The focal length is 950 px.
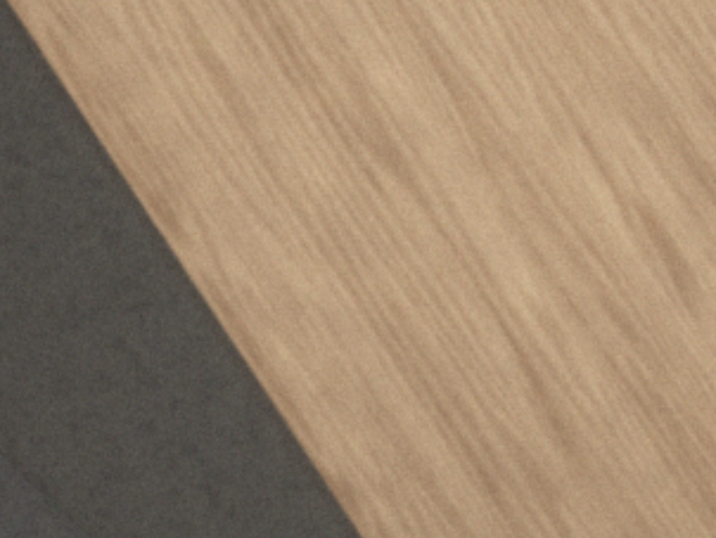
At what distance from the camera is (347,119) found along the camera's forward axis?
0.779 meters

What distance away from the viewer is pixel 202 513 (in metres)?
0.137

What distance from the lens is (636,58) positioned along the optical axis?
788mm

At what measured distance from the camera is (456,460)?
2.450 feet

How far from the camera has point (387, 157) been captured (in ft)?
2.546

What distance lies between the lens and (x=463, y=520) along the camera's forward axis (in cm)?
74.1
